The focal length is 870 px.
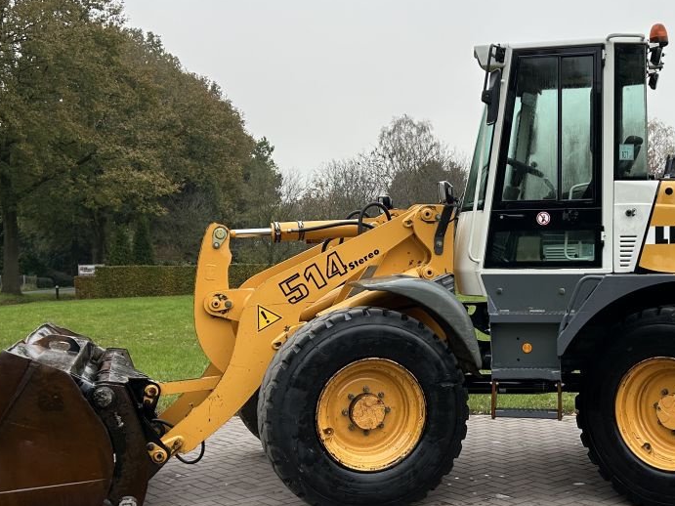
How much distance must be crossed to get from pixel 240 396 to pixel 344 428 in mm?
779

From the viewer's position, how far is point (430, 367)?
17.6 ft

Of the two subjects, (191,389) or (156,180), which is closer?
(191,389)

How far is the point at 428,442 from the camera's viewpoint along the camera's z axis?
17.7 ft

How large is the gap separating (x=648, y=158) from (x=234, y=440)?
14.9 ft

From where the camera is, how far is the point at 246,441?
8006 mm

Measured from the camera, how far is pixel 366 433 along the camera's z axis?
5.50 metres

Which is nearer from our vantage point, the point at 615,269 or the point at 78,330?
the point at 615,269

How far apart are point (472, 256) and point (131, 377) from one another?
232 cm

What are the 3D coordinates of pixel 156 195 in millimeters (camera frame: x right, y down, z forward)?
(-7780, -2470, 39248)

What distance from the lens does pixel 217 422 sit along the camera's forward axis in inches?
225

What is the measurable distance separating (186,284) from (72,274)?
21.2 meters

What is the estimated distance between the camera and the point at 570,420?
28.3 ft

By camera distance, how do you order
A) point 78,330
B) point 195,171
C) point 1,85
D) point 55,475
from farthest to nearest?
point 195,171, point 1,85, point 78,330, point 55,475

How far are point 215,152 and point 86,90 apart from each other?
29.1 ft

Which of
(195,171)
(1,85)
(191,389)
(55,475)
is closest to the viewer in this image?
(55,475)

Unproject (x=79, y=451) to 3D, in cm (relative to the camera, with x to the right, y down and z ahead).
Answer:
(-142, 111, 501)

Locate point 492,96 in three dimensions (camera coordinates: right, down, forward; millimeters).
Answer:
(1047, -1056, 5818)

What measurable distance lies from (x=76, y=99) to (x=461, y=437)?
3238cm

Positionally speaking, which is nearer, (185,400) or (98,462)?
(98,462)

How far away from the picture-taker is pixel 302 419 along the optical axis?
17.4 feet

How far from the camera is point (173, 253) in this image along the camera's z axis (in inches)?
1870

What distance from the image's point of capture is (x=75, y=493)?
5016 mm
